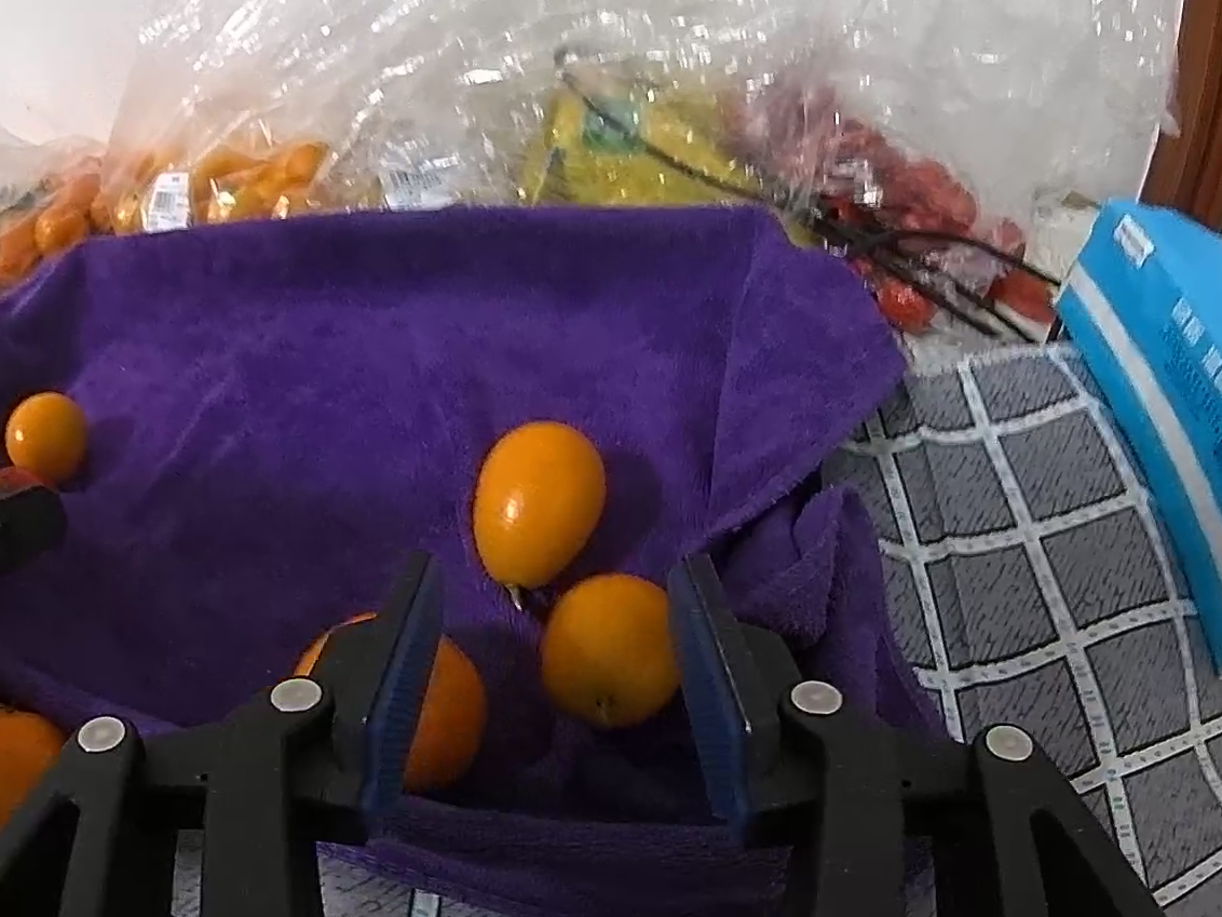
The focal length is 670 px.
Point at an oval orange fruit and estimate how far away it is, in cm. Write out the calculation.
Location: (540, 483)
Edges: (515, 586), (559, 422)
Apparent size = sqrt((559 - 515)^2 + (586 - 422)^2) = 170 px
Real size: about 4.1 cm
Distance = focal length * real size / apparent size = 670 * 4.1 / 170 = 16.2 cm
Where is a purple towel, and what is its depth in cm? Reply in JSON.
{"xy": [294, 394], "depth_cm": 22.6}
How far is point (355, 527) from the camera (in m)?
0.18
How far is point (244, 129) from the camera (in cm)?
30.7
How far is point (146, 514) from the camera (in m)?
0.19
